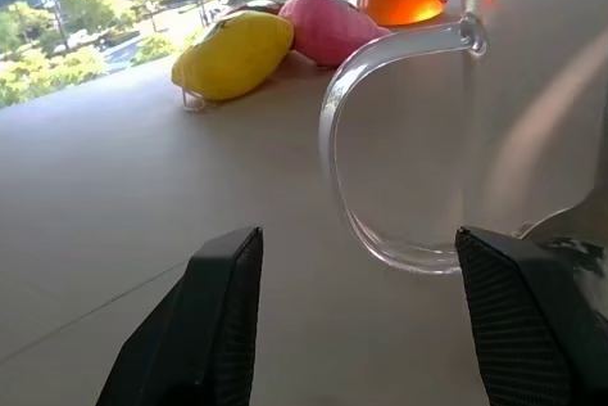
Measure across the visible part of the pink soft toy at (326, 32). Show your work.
Actual size ≈ 4.7 cm
Endpoints: (310, 57), (347, 2)
Apparent size = sqrt((347 - 310)^2 + (57 - 2)^2) = 66 px
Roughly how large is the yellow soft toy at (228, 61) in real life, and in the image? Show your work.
Actual size ≈ 8.0 cm
Endpoints: (194, 93), (276, 17)
Apparent size = sqrt((276 - 194)^2 + (93 - 17)^2) = 112 px
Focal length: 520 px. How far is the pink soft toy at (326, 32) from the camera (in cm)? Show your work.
Depth = focal length * actual size / apparent size = 520 * 4.7 / 66 = 37.0 cm
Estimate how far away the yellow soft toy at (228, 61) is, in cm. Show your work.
Depth = focal length * actual size / apparent size = 520 * 8.0 / 112 = 37.1 cm
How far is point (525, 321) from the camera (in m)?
0.072
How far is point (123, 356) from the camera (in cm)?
6.7
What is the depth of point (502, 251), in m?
0.082
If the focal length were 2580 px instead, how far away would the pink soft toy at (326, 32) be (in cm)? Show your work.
Depth = focal length * actual size / apparent size = 2580 * 4.7 / 66 = 183.7 cm
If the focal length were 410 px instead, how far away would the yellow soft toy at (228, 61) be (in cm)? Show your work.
Depth = focal length * actual size / apparent size = 410 * 8.0 / 112 = 29.3 cm
